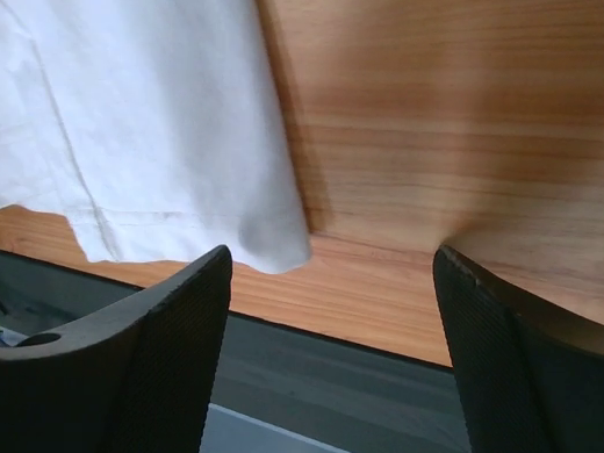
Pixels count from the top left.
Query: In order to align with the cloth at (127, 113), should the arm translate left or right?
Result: left
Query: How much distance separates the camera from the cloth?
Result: 14.5 cm
